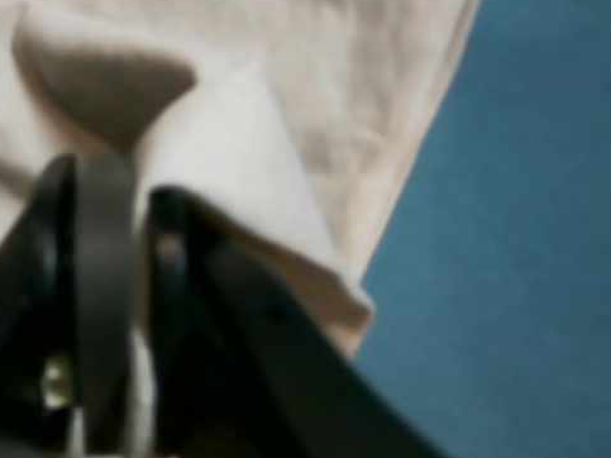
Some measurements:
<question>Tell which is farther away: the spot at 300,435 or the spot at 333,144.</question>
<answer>The spot at 333,144</answer>
